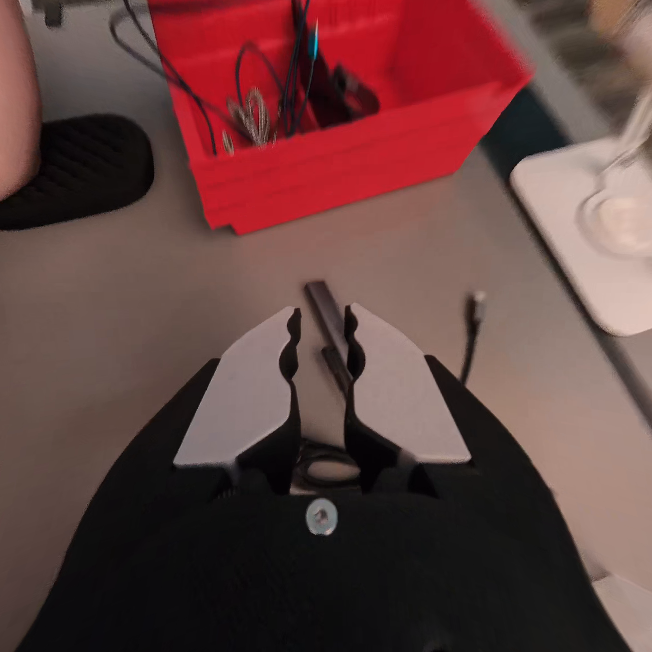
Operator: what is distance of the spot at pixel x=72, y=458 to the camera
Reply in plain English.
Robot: The spot at pixel x=72, y=458 appears at a camera distance of 228 millimetres.
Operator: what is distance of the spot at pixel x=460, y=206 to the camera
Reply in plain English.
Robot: The spot at pixel x=460, y=206 appears at a camera distance of 314 millimetres.
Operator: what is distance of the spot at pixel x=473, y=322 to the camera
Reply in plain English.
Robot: The spot at pixel x=473, y=322 appears at a camera distance of 272 millimetres.
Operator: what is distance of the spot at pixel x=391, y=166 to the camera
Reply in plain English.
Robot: The spot at pixel x=391, y=166 appears at a camera distance of 269 millimetres.
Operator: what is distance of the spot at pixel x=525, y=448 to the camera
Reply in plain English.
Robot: The spot at pixel x=525, y=448 appears at a camera distance of 242 millimetres.
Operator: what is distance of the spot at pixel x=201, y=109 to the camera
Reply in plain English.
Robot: The spot at pixel x=201, y=109 appears at a camera distance of 303 millimetres.
